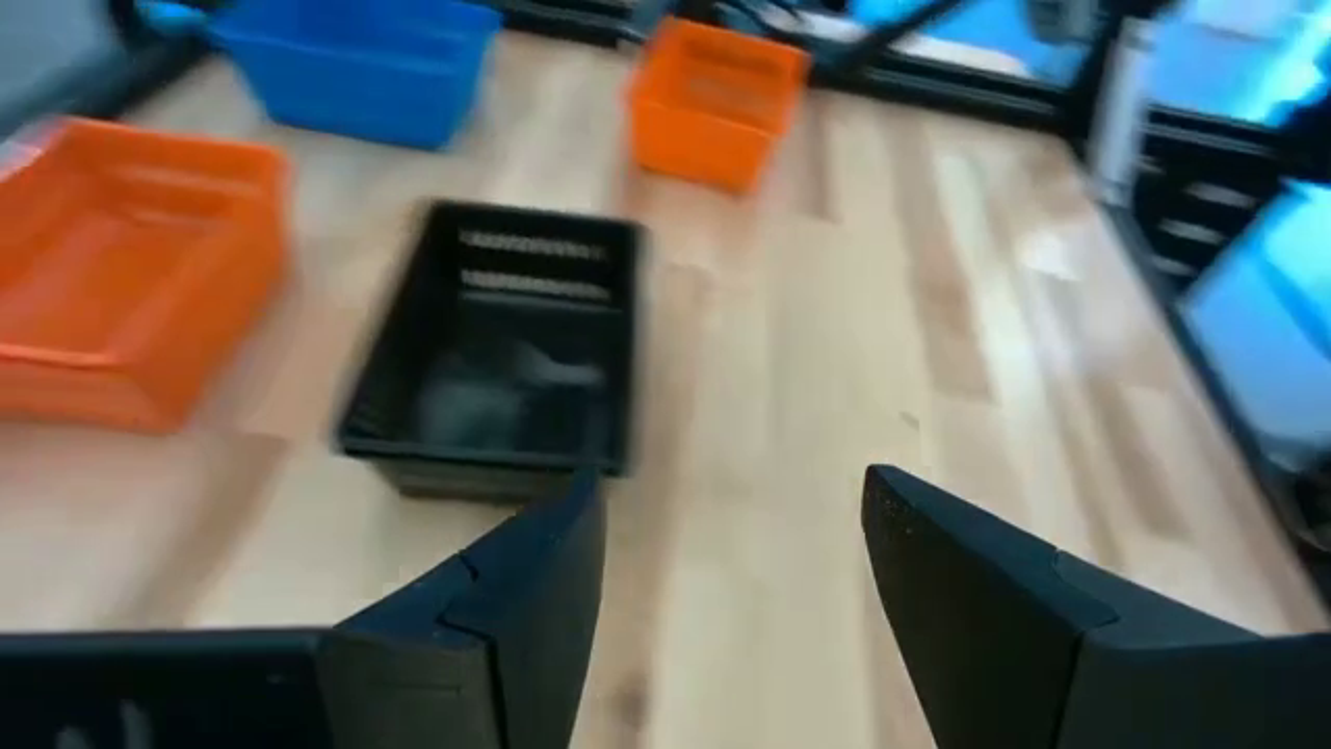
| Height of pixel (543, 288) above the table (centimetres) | 1.7 |
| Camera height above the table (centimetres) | 27.0 |
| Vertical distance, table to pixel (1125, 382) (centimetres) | 0.0 |
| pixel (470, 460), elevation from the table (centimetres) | 5.4 |
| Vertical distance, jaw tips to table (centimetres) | 17.7 |
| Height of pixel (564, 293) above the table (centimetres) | 1.6 |
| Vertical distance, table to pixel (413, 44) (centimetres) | 3.0 |
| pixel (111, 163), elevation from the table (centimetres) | 4.5 |
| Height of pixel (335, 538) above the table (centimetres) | 0.0 |
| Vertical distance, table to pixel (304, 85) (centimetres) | 3.7 |
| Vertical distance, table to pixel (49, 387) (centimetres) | 4.3 |
